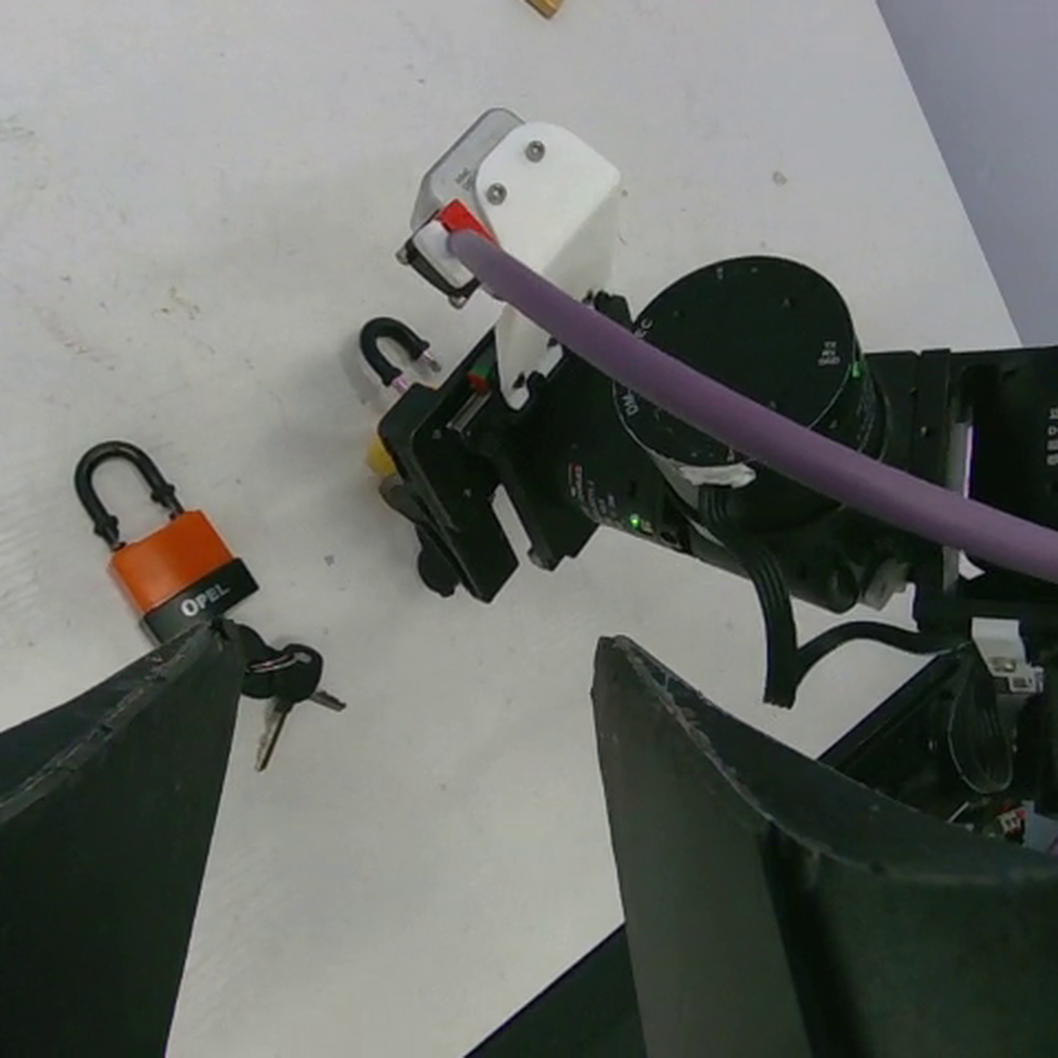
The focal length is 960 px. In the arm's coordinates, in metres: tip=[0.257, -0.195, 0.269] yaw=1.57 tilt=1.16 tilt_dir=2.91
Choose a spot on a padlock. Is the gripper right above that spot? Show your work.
Padlock: at (186, 583)
Going straight down, the gripper lands at: (121, 705)
Error right in the picture ≈ 0.016 m
Error up in the picture ≈ 0.047 m
Picture right, in the arm's axes = (cos(yaw), sin(yaw)) = (cos(1.57), sin(1.57)) = (0.001, 1.000)
Picture up, in the arm's axes = (-sin(yaw), cos(yaw)) = (-1.000, 0.001)
Move = error right × picture right + error up × picture up = 0.016 × (0.001, 1.000) + 0.047 × (-1.000, 0.001) = (-0.047, 0.016) m
Target = tip + move = (0.257, -0.195) + (-0.047, 0.016) = (0.210, -0.179) m
Distance to move = √((-0.047)² + 0.016²) = 0.050 m
Lined up (within 0.02 m)? 0.050 ≥ 0.02, so no
